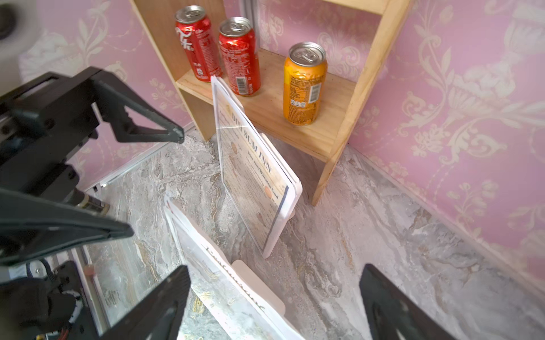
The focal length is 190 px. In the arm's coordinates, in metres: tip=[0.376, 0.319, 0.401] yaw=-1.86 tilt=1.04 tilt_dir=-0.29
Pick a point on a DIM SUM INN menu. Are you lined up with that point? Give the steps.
DIM SUM INN menu: pixel (262, 183)
Where the gripper would land if it went straight down: (274, 293)
Error right in the image ≈ -0.019 m
Error up in the image ≈ 0.127 m
Image right, in the arm's axes = (cos(yaw), sin(yaw)) = (cos(-1.86), sin(-1.86)) = (-0.285, -0.958)
Image up, in the arm's axes = (-sin(yaw), cos(yaw)) = (0.958, -0.285)
Move = error right × image right + error up × image up = -0.019 × (-0.285, -0.958) + 0.127 × (0.958, -0.285) = (0.127, -0.018) m
Target = tip + move = (0.376, 0.319) + (0.127, -0.018) = (0.503, 0.301) m
Length of the move = √(0.127² + (-0.018)²) = 0.128 m
Lined up (within 0.02 m)? 0.128 ≥ 0.02, so no
